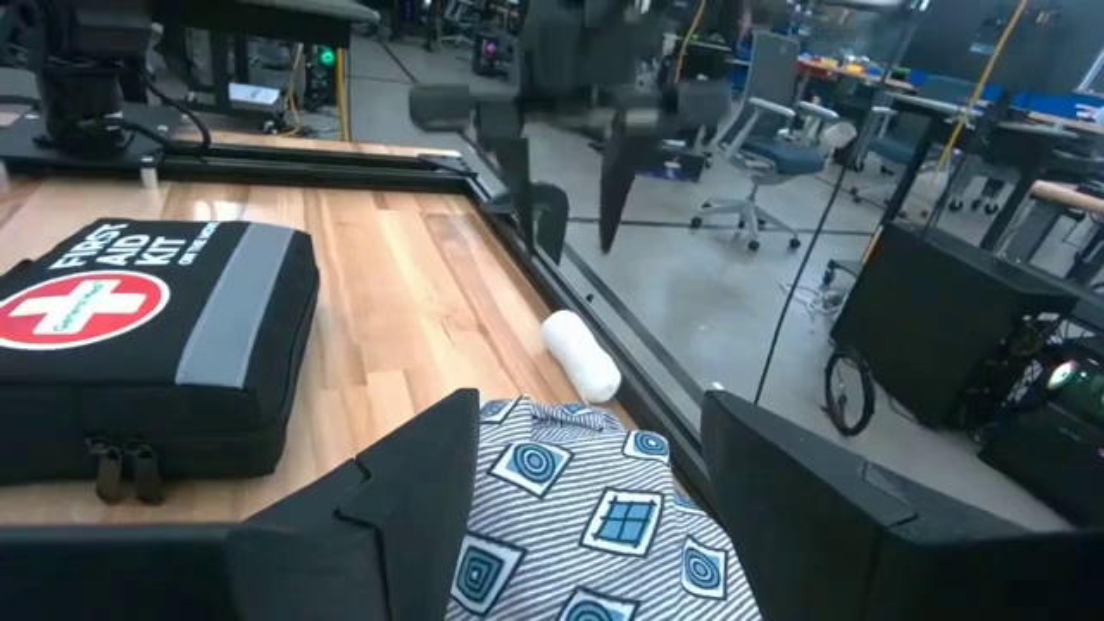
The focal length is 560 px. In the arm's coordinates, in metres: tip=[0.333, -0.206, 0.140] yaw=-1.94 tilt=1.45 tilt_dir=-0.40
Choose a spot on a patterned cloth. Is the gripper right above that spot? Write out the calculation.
Patterned cloth: at (592, 545)
Spot straight below the gripper: (554, 548)
Error right in the image ≈ 0.010 m
Error up in the image ≈ 0.005 m
Image right, in the arm's axes = (cos(yaw), sin(yaw)) = (cos(-1.94), sin(-1.94)) = (-0.361, -0.933)
Image up, in the arm's axes = (-sin(yaw), cos(yaw)) = (0.933, -0.361)
Move = error right × image right + error up × image up = 0.010 × (-0.361, -0.933) + 0.005 × (0.933, -0.361) = (0.001, -0.011) m
Goal = tip + move = (0.333, -0.206) + (0.001, -0.011) = (0.334, -0.217) m
Length of the move = √(0.001² + (-0.011)²) = 0.011 m
Lined up (within 0.02 m)? 0.011 < 0.02, so yes
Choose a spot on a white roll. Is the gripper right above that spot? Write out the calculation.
White roll: at (577, 351)
Spot straight below the gripper: (554, 548)
Error right in the image ≈ 0.037 m
Error up in the image ≈ 0.233 m
Image right, in the arm's axes = (cos(yaw), sin(yaw)) = (cos(-1.94), sin(-1.94)) = (-0.361, -0.933)
Image up, in the arm's axes = (-sin(yaw), cos(yaw)) = (0.933, -0.361)
Move = error right × image right + error up × image up = 0.037 × (-0.361, -0.933) + 0.233 × (0.933, -0.361) = (0.204, -0.119) m
Goal = tip + move = (0.333, -0.206) + (0.204, -0.119) = (0.537, -0.325) m
Length of the move = √(0.204² + (-0.119)²) = 0.236 m
Lined up (within 0.02 m)? 0.236 ≥ 0.02, so no
